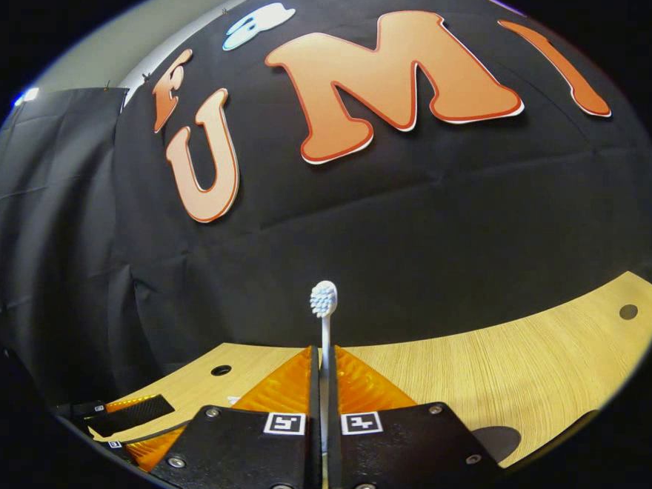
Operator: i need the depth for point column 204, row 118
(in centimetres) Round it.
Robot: About 41 centimetres
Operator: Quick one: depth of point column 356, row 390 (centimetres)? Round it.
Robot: About 9 centimetres
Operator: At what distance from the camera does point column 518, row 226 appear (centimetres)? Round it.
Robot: About 26 centimetres
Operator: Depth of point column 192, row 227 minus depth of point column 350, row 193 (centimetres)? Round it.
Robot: About 17 centimetres
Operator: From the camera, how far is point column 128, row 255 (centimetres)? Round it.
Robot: About 56 centimetres
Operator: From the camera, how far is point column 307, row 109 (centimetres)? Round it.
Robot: About 32 centimetres
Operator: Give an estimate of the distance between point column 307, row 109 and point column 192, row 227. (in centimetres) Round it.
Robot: About 40 centimetres
